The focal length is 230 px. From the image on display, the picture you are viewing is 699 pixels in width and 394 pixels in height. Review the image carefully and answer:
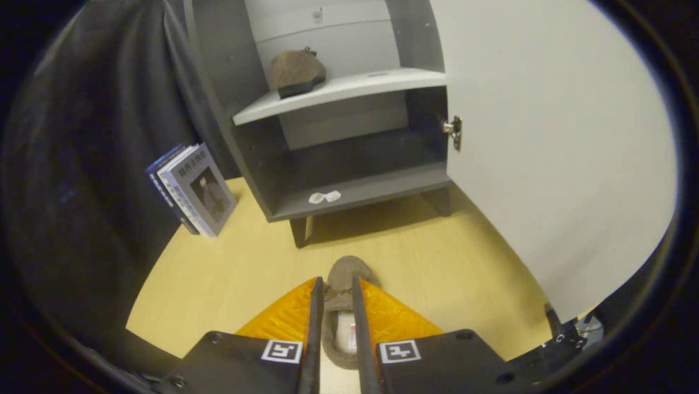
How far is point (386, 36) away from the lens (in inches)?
17.31

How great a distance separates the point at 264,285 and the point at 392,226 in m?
0.317

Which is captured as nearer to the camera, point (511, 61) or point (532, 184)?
point (511, 61)

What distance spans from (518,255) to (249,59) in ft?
2.071

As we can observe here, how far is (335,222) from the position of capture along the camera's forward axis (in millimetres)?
558

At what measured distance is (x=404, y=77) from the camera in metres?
0.315

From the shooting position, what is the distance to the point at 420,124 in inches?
22.13

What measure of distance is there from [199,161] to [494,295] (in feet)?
2.562

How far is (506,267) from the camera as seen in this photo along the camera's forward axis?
0.356 metres

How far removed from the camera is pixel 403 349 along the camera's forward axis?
2.48 inches

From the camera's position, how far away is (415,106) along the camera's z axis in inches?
21.45

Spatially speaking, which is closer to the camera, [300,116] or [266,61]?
[266,61]

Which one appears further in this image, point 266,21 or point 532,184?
point 266,21

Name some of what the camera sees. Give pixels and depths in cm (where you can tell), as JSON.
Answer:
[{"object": "pale wooden floor", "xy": [452, 264], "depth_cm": 40.0}, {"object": "grey shoe cabinet", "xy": [374, 188], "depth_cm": 44.3}, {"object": "brown slipper", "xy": [343, 307]}, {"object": "dark cloth wall", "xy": [91, 159]}, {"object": "metal hinge", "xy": [452, 129], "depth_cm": 34.2}]

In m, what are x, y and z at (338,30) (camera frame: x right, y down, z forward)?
(-0.025, -0.462, 0.421)

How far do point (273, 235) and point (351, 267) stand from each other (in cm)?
27.7

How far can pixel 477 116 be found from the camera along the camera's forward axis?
0.869 feet

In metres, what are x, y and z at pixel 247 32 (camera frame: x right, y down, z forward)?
(-0.237, -0.438, 0.365)
